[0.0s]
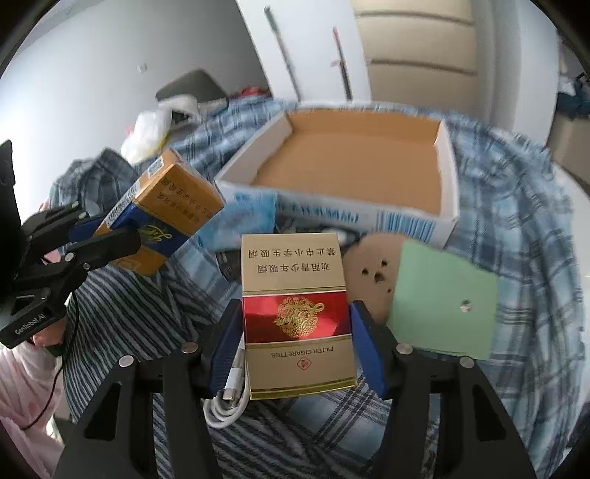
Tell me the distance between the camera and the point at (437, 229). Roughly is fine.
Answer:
6 in
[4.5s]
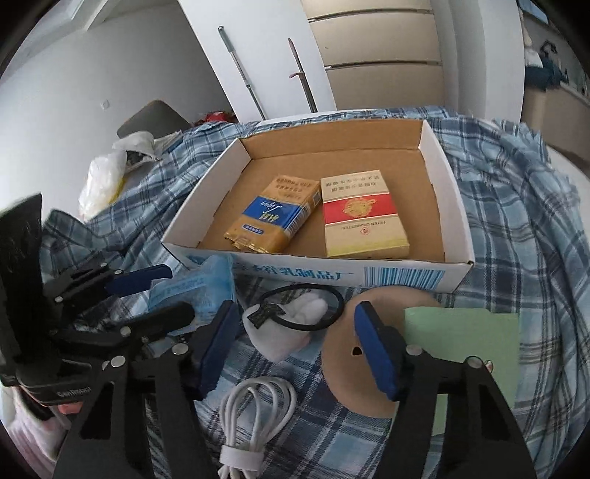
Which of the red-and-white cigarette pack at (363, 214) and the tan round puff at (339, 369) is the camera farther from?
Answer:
the red-and-white cigarette pack
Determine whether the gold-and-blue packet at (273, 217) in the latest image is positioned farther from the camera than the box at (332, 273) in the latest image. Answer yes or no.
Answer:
yes
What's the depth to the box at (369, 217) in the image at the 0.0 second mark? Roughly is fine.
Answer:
7 in
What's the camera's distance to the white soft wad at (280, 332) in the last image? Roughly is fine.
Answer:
5 in
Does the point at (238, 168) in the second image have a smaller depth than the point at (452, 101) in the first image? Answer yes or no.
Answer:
yes
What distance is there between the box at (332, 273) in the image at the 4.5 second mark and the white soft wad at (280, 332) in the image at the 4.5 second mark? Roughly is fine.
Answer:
2 in
